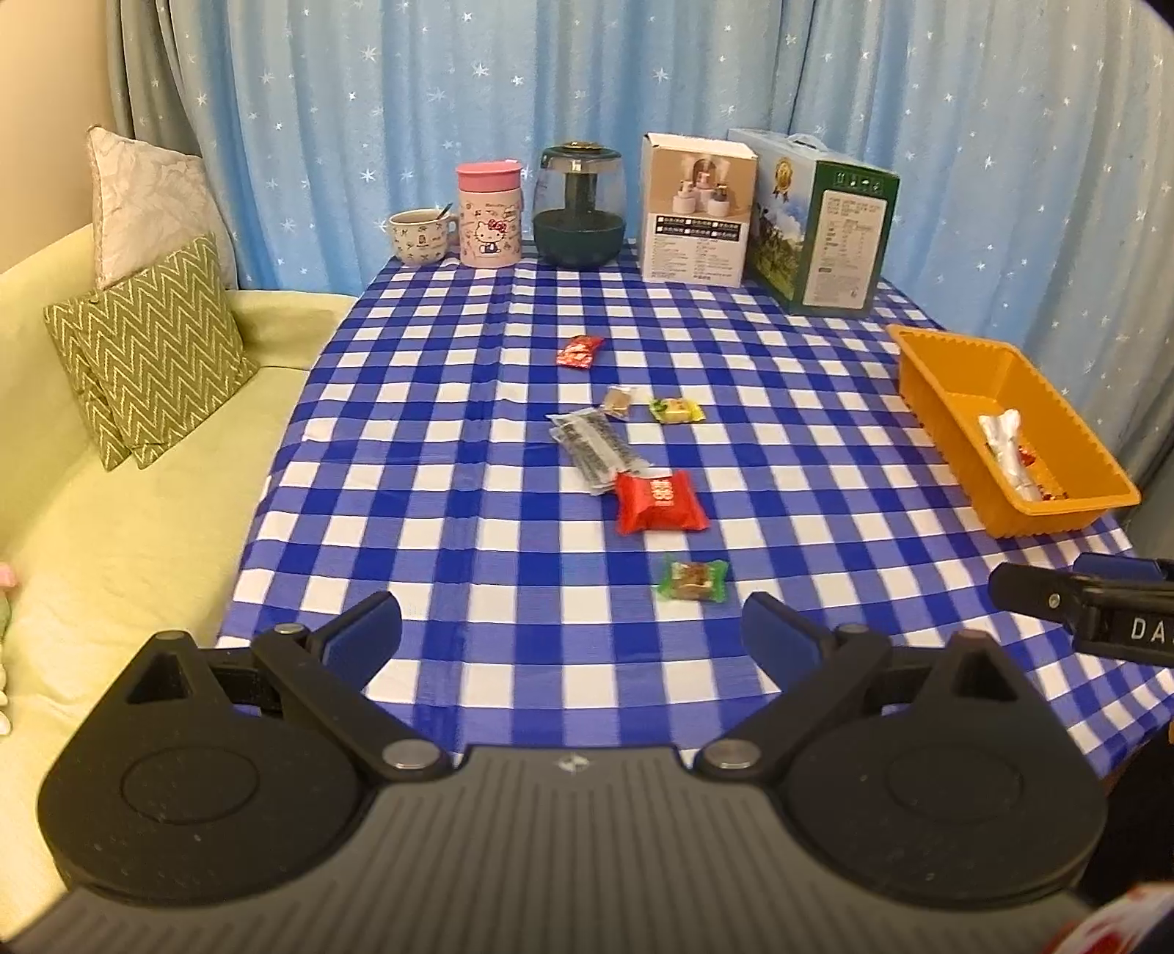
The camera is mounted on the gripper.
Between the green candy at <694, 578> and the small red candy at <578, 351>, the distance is 260 mm.
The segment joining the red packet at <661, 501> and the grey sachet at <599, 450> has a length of 66 mm.
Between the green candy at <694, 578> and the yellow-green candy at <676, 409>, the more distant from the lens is the yellow-green candy.
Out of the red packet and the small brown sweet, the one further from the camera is the small brown sweet.
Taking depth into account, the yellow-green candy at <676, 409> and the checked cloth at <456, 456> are 183 mm apart.
